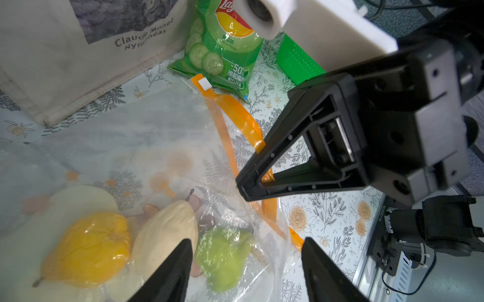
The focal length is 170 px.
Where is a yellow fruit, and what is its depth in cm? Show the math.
Position in the image: (89, 248)
Edges: (64, 233), (117, 272)
Span in pixels = √((117 − 64)² + (272 − 233)²) = 66 px
Real span ≈ 7.4 cm
Distance from the camera = focal length × real span ÷ span in pixels = 170 × 7.4 ÷ 66 = 19.1 cm
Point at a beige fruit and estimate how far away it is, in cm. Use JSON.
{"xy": [168, 229], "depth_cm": 21.0}
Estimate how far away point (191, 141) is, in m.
0.304
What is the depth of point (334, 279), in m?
0.066
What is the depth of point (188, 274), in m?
0.090
